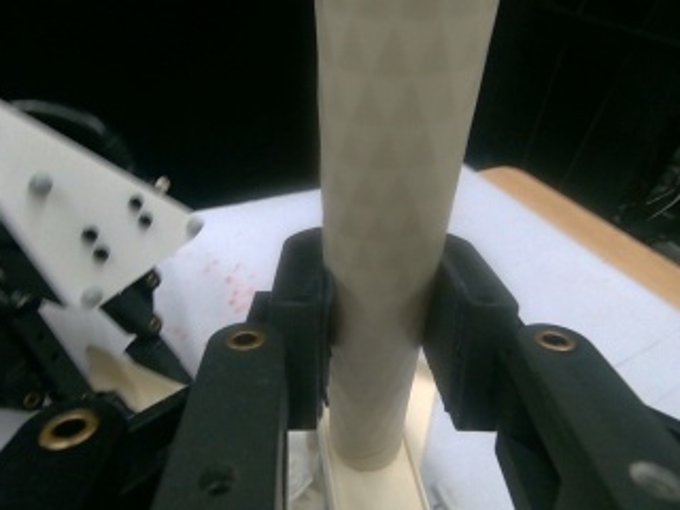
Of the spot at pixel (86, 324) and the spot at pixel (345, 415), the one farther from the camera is the spot at pixel (86, 324).
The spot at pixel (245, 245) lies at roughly 0.36 metres from the camera.
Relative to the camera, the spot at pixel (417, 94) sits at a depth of 0.06 metres.
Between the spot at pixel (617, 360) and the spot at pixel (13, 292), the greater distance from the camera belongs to the spot at pixel (617, 360).
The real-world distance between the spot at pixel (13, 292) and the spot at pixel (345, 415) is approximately 0.13 metres.
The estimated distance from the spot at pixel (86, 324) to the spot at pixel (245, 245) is 0.13 metres.
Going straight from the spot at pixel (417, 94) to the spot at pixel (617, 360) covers 0.32 metres.
